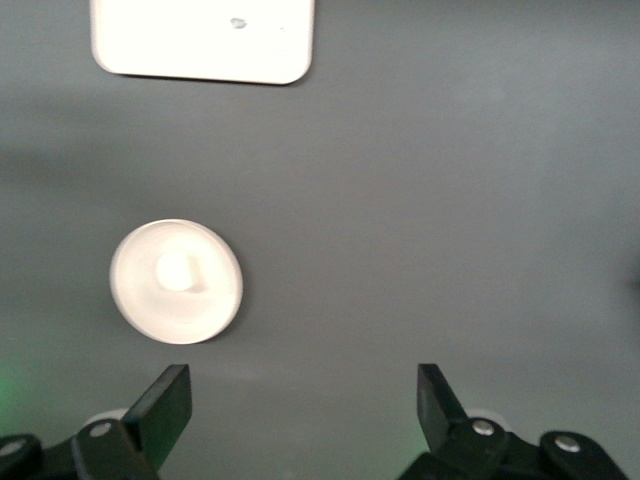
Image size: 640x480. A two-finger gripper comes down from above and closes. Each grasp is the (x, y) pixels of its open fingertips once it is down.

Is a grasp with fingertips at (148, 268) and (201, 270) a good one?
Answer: Yes

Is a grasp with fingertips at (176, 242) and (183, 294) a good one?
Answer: Yes

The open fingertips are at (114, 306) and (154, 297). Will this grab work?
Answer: Yes

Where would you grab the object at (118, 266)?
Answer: [[114, 300], [151, 292]]

